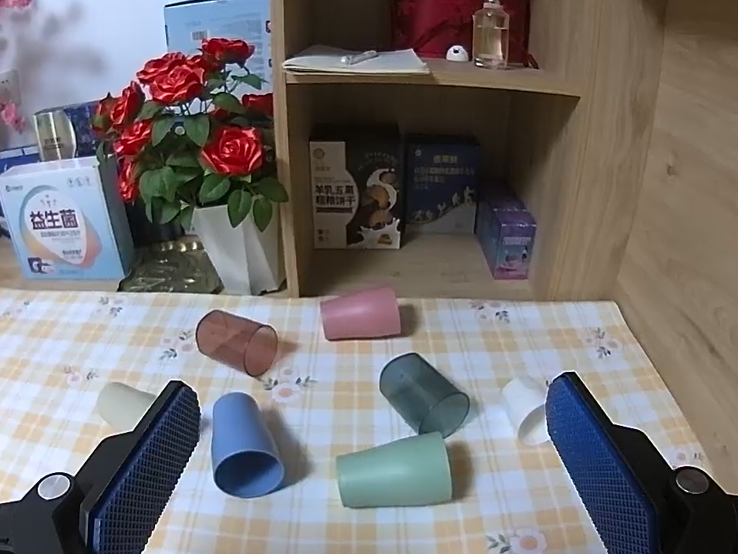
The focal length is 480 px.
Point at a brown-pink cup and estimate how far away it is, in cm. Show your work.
Location: (365, 314)
Endpoints: (322, 318), (398, 310)
Span in pixels = √((398 − 322)² + (318 − 310)²) = 76 px
Real span ≈ 10.5 cm
Depth = focal length × real span ÷ span in pixels = 480 × 10.5 ÷ 76 = 66.3 cm
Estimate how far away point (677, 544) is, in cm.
5.6
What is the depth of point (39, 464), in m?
0.43
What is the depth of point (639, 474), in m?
0.07
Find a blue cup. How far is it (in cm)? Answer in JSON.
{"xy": [254, 467], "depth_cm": 45.8}
